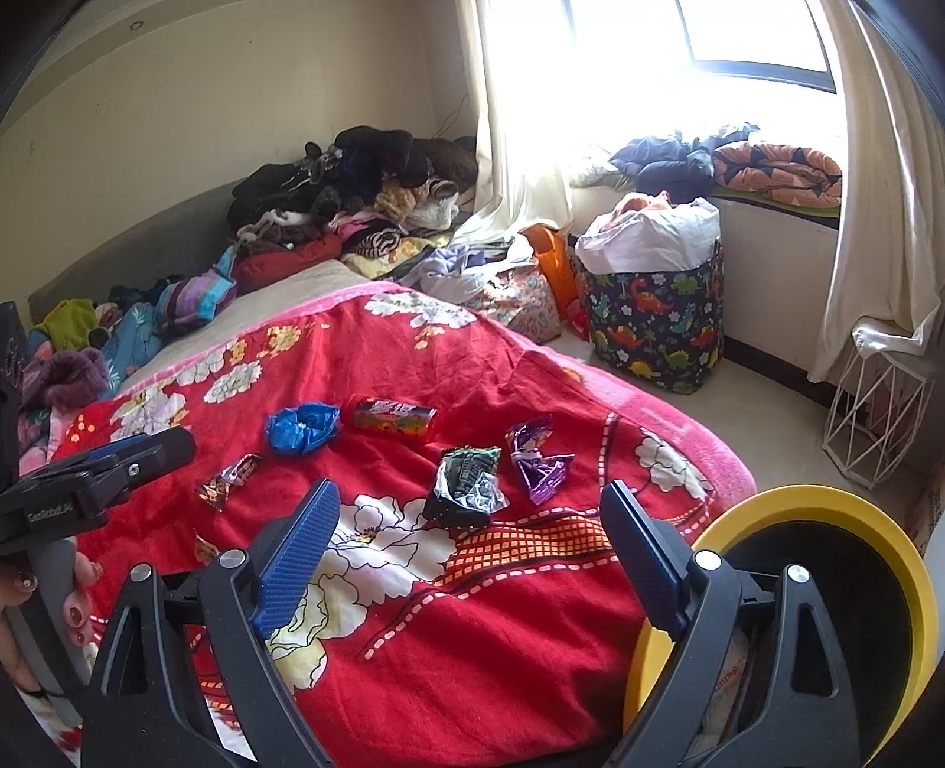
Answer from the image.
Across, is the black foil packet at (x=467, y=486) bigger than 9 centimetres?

no

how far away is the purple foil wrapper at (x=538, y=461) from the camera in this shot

28.2 centimetres

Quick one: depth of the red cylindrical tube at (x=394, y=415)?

33.7 centimetres

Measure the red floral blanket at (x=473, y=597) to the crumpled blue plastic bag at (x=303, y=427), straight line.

22.9 centimetres

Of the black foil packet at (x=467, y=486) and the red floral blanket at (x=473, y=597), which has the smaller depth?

the red floral blanket

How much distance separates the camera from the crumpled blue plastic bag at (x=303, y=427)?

32.8 centimetres

